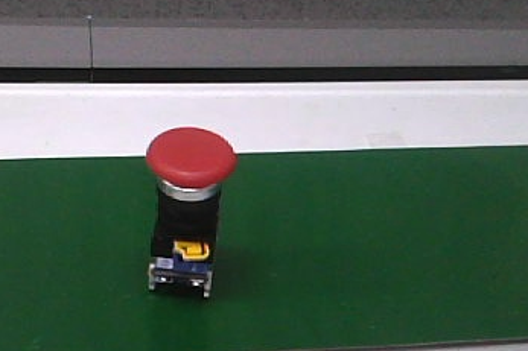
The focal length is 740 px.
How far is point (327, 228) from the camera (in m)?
0.394
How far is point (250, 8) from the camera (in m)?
0.584
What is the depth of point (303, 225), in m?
0.395
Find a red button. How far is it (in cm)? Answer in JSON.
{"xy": [189, 157], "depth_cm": 31.6}
